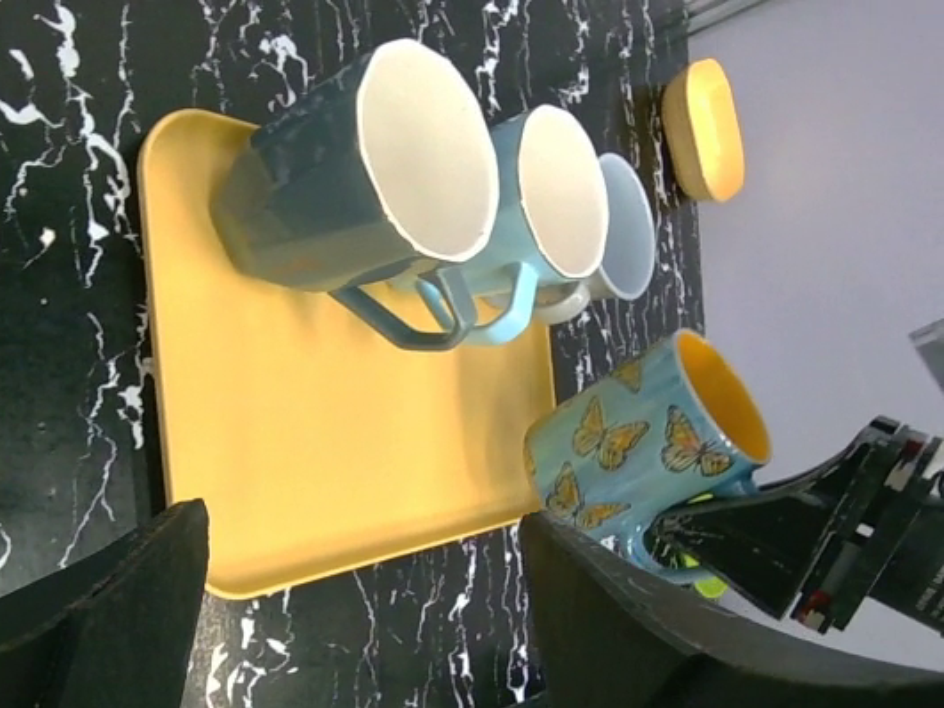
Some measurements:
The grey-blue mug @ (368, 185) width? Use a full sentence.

The width of the grey-blue mug @ (368, 185) is 10.1 centimetres.

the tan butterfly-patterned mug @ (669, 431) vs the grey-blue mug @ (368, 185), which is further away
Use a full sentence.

Comparing how far the tan butterfly-patterned mug @ (669, 431) and the grey-blue mug @ (368, 185) are from the camera, the farther is the tan butterfly-patterned mug.

